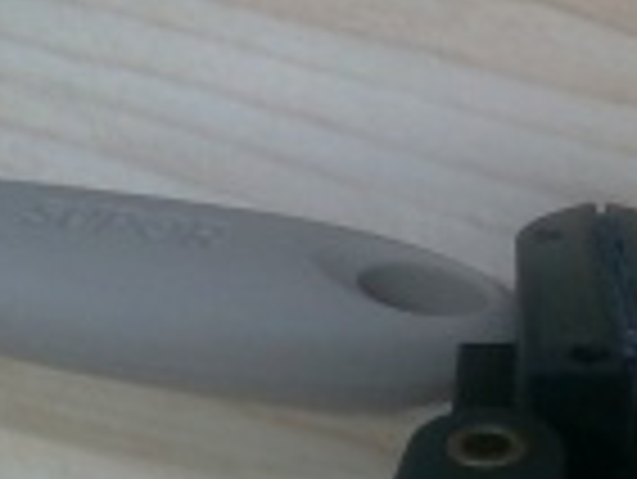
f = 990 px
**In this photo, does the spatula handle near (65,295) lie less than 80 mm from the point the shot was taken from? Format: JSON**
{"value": false}

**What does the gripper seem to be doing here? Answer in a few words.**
Reaching for or handling a grey utensil

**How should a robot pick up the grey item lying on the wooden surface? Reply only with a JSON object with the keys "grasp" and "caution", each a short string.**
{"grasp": "close the jaws across the narrow width of the handle", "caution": "grip firmly enough that the smooth, rounded handle does not slip or twist"}

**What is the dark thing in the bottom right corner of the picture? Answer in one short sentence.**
It looks like part of the robot's gripper, with a brass-coloured ring on it.

